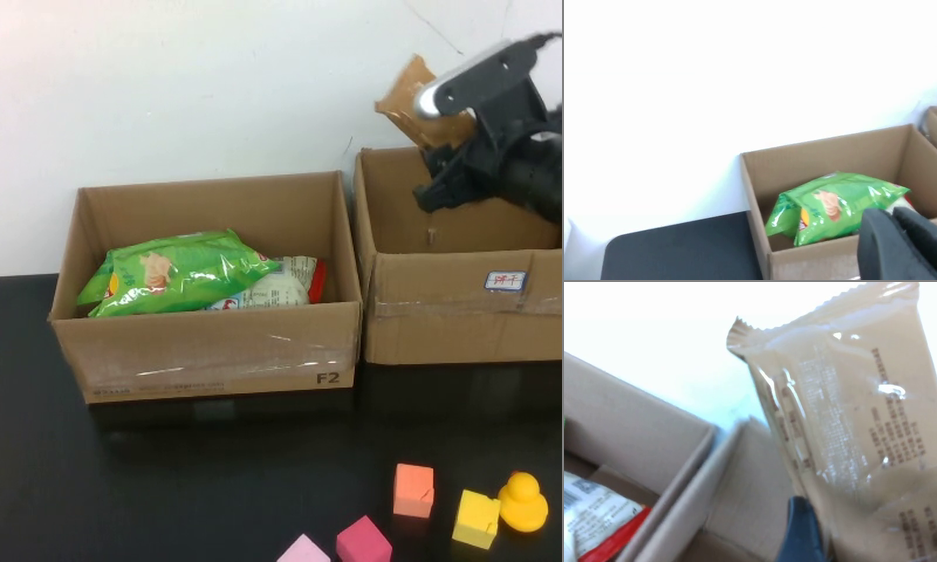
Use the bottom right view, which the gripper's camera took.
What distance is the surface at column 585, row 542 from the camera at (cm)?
~28.2 cm

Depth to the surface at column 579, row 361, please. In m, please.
~0.310 m

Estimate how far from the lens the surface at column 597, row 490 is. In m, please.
~0.318 m

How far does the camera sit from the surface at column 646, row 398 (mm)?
~310 mm

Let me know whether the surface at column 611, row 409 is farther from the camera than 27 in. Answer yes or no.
no

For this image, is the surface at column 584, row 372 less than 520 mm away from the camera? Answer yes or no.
yes

